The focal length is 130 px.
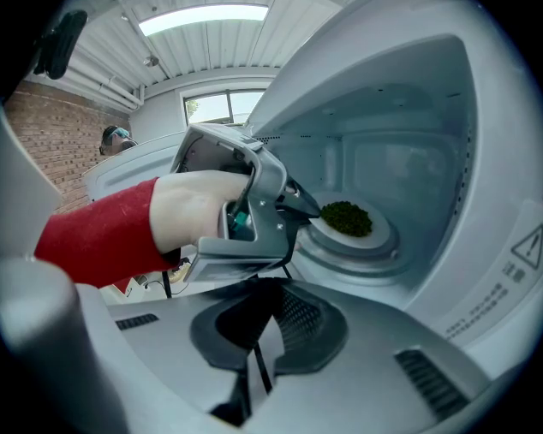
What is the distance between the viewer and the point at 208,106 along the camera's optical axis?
1413mm

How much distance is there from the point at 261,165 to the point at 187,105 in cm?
232.9

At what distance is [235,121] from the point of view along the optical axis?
161.9cm

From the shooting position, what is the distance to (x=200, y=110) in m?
1.409

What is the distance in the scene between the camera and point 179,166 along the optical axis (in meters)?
0.112

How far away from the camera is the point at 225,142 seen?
9.9 centimetres

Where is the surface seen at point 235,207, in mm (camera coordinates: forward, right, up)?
(90, -26, 7)

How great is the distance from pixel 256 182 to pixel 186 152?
0.087 m

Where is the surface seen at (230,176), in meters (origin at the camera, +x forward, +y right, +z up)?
(0.100, -0.033, 0.033)

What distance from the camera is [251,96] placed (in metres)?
1.499

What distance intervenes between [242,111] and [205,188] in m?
2.197

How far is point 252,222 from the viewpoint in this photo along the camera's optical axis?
8.6 centimetres

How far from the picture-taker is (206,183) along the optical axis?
0.091 meters

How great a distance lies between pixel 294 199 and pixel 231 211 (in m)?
0.067
